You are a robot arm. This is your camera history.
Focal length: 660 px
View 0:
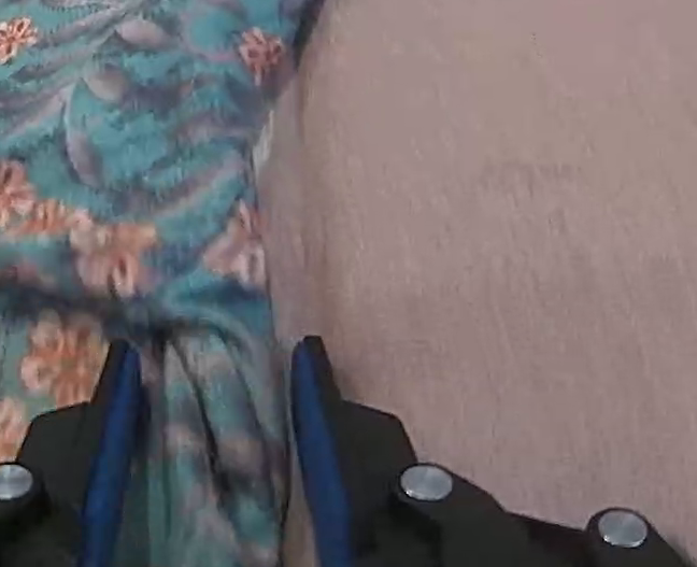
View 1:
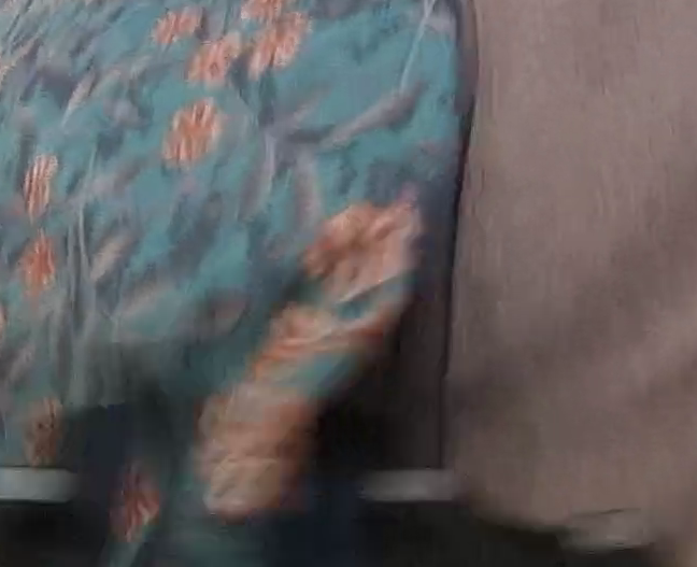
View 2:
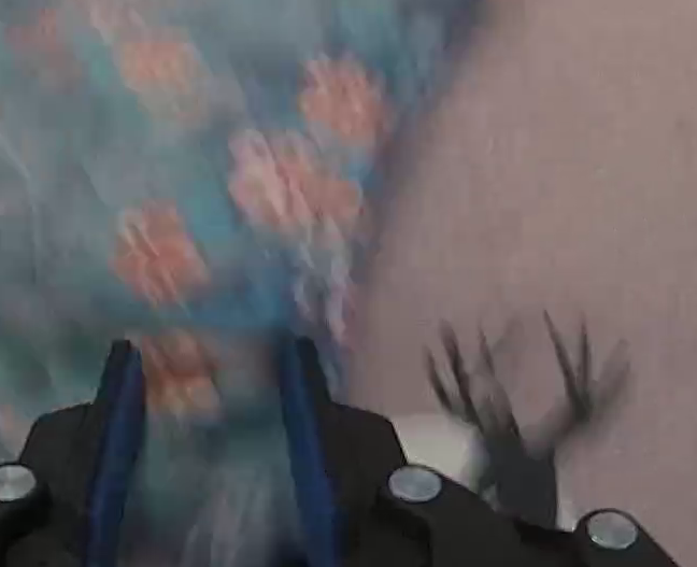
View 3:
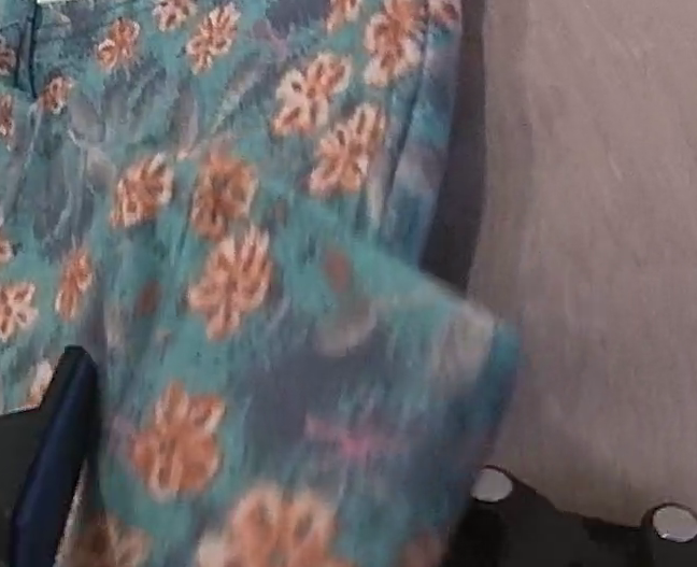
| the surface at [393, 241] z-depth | 10.2 centimetres. |
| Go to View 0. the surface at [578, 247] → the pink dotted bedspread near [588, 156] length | 2.4 centimetres. |
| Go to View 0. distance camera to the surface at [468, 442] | 10.9 centimetres. |
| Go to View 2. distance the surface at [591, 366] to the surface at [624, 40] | 8.4 centimetres. |
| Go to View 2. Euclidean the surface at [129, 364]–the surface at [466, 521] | 6.1 centimetres. |
